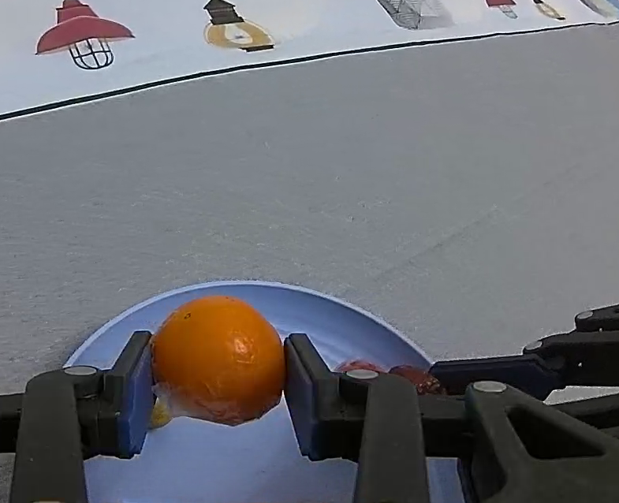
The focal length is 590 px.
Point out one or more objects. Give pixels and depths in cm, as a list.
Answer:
- plastic-wrapped orange (218,357): 13.2 cm
- grey tablecloth (242,182): 36.8 cm
- light blue plate (352,321): 29.3 cm

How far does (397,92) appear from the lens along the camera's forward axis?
506 mm

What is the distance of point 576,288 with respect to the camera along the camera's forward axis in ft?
1.323

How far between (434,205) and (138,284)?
22.0cm

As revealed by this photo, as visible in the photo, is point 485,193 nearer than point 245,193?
No

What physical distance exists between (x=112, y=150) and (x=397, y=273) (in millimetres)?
193

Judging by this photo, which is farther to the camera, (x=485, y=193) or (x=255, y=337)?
(x=485, y=193)

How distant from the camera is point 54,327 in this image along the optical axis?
0.848 feet

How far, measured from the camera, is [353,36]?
21.89 inches

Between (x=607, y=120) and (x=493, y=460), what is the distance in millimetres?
680

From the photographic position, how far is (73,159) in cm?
33.3

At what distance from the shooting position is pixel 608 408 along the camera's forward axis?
5.90 inches

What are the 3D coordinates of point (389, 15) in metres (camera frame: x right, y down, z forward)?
(0.094, -0.258, 0.610)

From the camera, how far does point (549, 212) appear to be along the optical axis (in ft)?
1.499

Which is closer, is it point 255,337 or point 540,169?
point 255,337

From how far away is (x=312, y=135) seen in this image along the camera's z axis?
424 mm

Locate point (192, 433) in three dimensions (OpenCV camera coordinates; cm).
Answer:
(-4.9, 8.0, 24.4)
